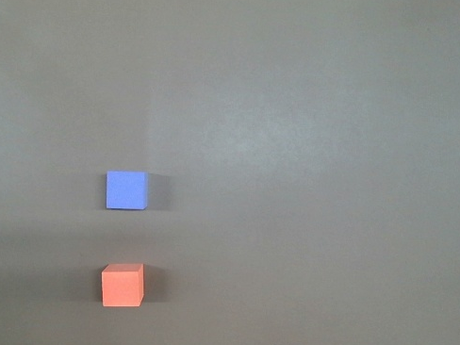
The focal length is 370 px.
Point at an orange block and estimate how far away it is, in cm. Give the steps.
Position in the image: (123, 280)
Edges: (102, 285), (143, 285)
Apparent span = 143 − 102 = 41 px
Physical span ≈ 6.9 cm
Distance = focal length × physical span / apparent span = 370 × 6.9 / 41 = 62.3 cm
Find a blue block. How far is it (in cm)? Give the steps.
Position in the image: (126, 186)
Edges: (106, 190), (147, 190)
Apparent span = 147 − 106 = 41 px
Physical span ≈ 6.6 cm
Distance = focal length × physical span / apparent span = 370 × 6.6 / 41 = 59.6 cm
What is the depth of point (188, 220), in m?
0.658
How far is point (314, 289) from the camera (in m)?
0.670
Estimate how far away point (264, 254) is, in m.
0.663
